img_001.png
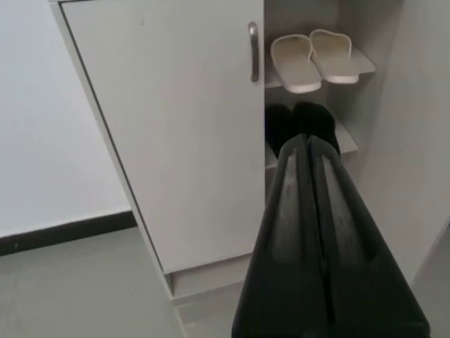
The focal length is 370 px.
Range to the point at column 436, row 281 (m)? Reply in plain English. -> Close to 1.063 metres.
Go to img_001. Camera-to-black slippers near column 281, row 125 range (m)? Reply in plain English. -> The depth is 0.950 metres.
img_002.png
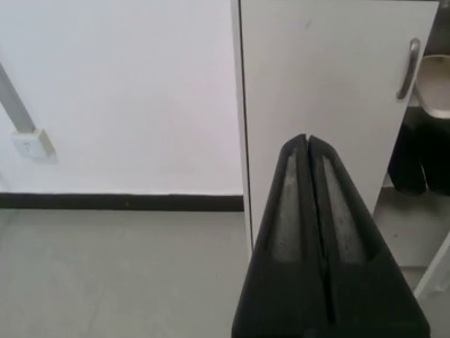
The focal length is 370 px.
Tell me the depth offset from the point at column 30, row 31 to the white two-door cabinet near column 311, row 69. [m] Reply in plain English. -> -0.359 metres.
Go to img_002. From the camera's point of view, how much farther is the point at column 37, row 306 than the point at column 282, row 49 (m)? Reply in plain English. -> Roughly 0.608 metres.
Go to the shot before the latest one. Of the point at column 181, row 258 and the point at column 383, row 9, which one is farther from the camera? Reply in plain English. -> The point at column 181, row 258 is further.
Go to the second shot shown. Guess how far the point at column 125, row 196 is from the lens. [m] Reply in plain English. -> Its depth is about 1.284 metres.
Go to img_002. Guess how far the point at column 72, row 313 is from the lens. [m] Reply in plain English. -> That's 1.113 metres.
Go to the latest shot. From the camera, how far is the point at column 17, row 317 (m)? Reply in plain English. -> 1.125 metres.
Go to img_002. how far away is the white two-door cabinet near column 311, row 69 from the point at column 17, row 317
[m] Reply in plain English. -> Best guess: 1.070 metres.
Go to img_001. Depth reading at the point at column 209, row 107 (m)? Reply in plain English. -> Somewhere near 0.649 metres.
